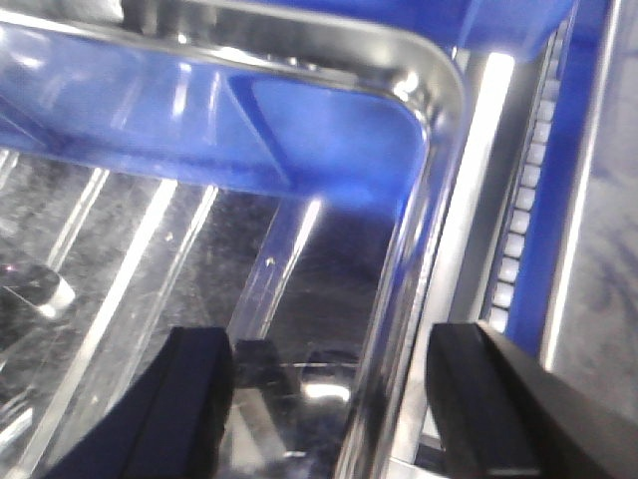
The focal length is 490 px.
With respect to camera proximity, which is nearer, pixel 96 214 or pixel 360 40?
pixel 360 40

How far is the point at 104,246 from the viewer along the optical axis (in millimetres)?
258

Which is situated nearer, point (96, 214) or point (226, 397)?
point (226, 397)

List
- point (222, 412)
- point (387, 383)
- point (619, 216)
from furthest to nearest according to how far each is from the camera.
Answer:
point (619, 216), point (387, 383), point (222, 412)

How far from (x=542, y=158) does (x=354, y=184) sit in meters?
0.095

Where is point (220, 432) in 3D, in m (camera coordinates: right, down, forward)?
(-0.022, 0.047, 0.112)

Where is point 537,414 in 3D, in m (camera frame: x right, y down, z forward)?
(0.036, 0.031, 0.081)

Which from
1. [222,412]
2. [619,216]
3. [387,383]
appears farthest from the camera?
[619,216]

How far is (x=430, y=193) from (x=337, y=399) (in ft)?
0.341

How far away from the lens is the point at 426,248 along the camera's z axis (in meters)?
0.162

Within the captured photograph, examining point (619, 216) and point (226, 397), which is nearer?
point (226, 397)

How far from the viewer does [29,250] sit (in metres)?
0.258

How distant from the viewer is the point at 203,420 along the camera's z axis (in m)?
0.088

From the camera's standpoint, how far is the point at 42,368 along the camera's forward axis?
23.9 cm

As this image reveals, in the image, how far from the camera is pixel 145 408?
87 mm

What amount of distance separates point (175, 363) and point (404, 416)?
6.04 inches

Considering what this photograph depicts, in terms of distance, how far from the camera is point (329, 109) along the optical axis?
0.184 meters

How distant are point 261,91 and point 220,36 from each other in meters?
0.023

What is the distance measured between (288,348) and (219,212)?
8.0cm

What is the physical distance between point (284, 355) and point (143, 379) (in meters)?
0.135

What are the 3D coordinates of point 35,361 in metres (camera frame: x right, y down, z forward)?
(-0.137, 0.067, 0.240)

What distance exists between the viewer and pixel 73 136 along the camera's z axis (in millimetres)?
261

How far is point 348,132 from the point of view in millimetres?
197
